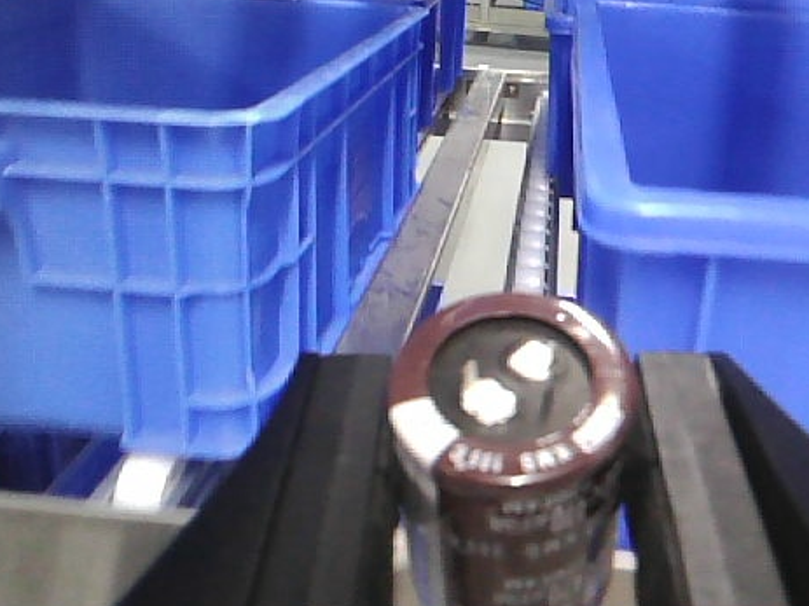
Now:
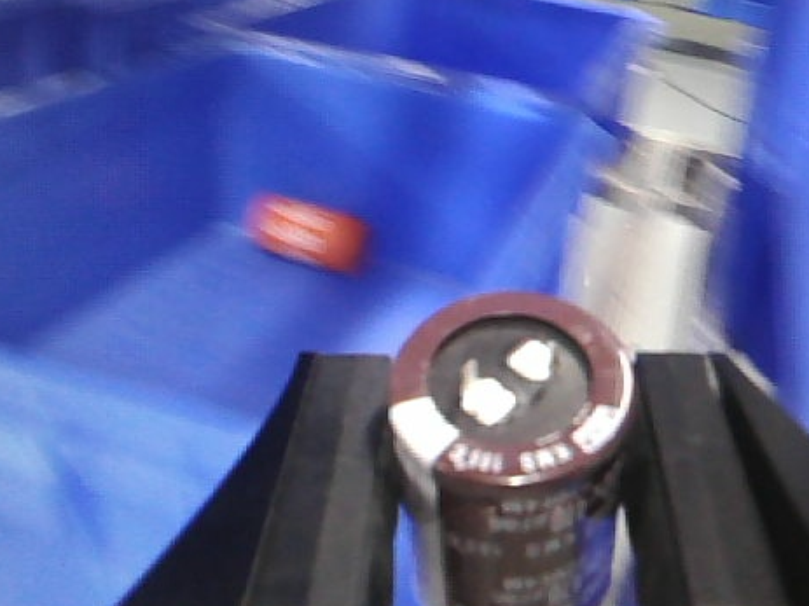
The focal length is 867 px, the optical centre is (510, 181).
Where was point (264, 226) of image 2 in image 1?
hidden
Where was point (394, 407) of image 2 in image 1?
on the gripper
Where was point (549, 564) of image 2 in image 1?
on the gripper
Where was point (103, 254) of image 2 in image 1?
out of view
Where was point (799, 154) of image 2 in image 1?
[584, 9]
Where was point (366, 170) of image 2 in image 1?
[219, 78]
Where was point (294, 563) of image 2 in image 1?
on the gripper
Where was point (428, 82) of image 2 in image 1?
out of view
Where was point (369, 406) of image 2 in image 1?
on the gripper
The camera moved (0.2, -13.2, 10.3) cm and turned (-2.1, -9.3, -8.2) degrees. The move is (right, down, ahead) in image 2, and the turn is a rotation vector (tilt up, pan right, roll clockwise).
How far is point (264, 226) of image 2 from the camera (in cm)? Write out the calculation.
In image 1: hidden, so can't triangulate
Depth by eye ≈ 66.7 cm
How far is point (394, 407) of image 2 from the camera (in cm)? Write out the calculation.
In image 1: it moves with the camera, so can't triangulate
Depth by eye ≈ 9.4 cm
